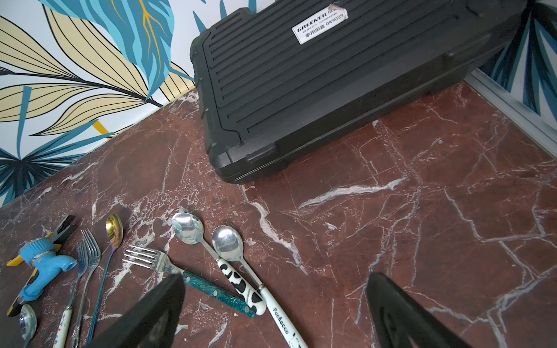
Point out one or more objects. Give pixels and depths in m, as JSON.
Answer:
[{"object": "thin gold-bowled teaspoon", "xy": [114, 232], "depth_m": 0.332}, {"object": "blue tap", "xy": [45, 265], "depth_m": 0.341}, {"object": "white teaspoon", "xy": [227, 242], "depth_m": 0.257}, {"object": "closed black case", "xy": [332, 91], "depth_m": 0.217}, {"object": "green-handled fork", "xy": [145, 259], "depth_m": 0.308}, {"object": "cow-patterned teaspoon", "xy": [188, 227], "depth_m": 0.280}]

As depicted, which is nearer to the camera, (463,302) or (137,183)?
(463,302)

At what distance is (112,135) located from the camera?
1.622 ft

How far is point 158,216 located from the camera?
33.4cm

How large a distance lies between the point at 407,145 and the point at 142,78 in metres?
0.505

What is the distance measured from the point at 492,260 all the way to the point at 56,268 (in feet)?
2.006

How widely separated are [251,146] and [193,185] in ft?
0.530

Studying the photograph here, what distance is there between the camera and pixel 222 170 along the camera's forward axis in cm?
24.0

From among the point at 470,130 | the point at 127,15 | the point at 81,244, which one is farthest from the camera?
the point at 81,244

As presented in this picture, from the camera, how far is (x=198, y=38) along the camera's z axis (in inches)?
13.48

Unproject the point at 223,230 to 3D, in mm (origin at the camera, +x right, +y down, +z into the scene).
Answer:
(-69, 76, 267)

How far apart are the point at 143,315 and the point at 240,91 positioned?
242 mm

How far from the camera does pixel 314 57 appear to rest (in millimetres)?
242

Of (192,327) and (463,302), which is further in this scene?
(192,327)

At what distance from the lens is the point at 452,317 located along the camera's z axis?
0.178 m

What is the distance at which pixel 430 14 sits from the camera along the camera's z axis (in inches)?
8.19

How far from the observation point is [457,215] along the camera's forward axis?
0.203m

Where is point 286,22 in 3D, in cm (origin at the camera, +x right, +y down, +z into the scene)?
(1.8, -20.1, 28.3)
